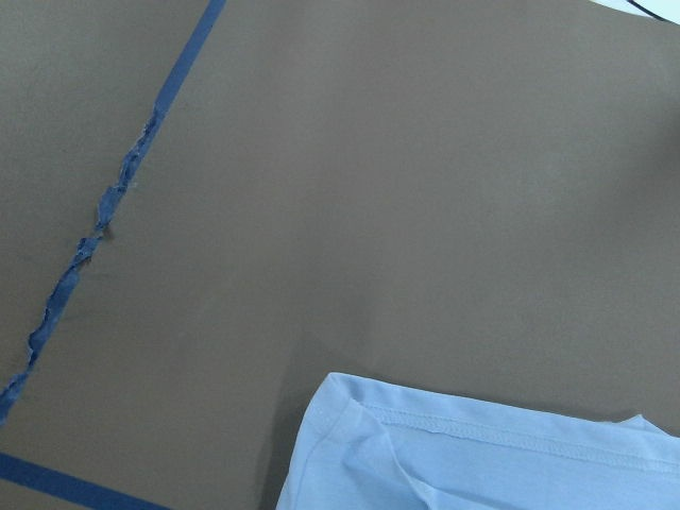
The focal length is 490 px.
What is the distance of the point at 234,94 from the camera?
0.305 m

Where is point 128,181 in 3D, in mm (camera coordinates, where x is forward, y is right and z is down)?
(278, -119, -43)

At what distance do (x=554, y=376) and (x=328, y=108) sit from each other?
204mm

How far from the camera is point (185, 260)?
266mm

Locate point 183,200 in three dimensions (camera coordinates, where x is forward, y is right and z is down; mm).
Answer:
(278, -88, -32)

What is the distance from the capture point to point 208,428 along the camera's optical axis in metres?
0.239

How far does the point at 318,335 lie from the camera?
26.0 centimetres

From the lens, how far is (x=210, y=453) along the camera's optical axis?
0.235 m

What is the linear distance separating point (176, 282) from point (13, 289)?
8.1 cm

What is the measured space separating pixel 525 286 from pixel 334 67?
18.2 centimetres

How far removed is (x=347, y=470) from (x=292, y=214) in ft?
0.453

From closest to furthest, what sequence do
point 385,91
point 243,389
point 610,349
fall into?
1. point 243,389
2. point 610,349
3. point 385,91

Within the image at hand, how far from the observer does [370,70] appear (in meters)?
0.323

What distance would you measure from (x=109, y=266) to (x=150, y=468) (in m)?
0.104

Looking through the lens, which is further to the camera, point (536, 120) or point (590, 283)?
point (536, 120)

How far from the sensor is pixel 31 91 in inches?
11.45

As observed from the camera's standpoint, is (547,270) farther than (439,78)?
No

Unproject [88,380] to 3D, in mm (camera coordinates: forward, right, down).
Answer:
(240, -122, 60)

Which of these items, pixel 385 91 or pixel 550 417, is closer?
pixel 550 417

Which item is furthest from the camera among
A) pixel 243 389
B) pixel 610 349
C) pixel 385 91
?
pixel 385 91

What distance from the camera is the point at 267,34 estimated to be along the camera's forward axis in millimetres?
324

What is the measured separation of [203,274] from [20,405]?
0.104 metres

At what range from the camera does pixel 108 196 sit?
274 millimetres
